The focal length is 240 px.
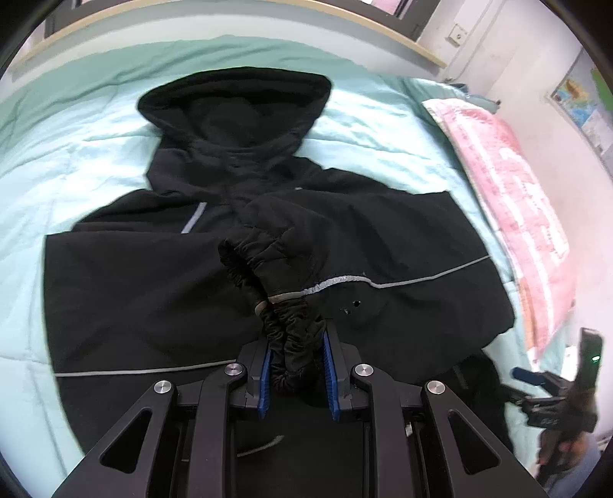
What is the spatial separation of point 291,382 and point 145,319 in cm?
14.8

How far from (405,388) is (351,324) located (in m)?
0.101

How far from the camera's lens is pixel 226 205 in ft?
0.775

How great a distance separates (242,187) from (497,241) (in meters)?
0.543

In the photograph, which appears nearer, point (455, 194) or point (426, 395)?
point (426, 395)

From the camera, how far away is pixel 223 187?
238mm

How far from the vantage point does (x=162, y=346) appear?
0.530 ft

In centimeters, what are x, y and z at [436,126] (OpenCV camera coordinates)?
(36.7, -36.6, 49.6)

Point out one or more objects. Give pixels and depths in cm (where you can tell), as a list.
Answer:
- black jacket (153, 290): 17.6 cm
- hood (238, 111): 26.1 cm
- pink pillow (509, 184)
- window sill (306, 5)

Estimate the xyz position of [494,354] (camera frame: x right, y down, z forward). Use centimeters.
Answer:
(31.6, 15.4, 27.2)

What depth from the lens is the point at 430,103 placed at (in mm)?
461

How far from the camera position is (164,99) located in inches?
8.95

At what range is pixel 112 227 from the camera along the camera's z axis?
0.180 m

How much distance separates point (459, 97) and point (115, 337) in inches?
32.74

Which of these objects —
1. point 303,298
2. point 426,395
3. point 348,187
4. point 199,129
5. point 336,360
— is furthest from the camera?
point 348,187

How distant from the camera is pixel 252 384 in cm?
7.1

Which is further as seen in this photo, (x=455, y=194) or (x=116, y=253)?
(x=455, y=194)

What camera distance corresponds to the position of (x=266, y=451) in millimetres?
147
